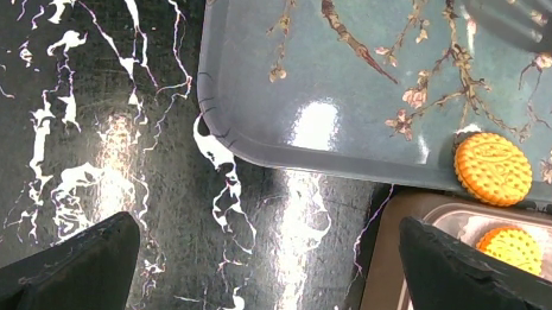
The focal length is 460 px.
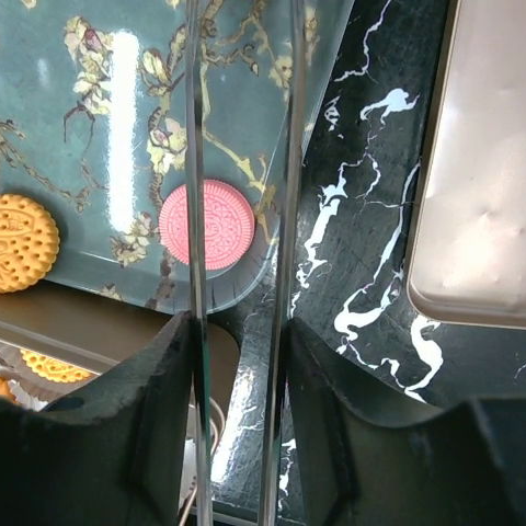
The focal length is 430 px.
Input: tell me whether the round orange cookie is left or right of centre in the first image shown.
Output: Right
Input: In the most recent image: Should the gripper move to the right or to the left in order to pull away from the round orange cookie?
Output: Right
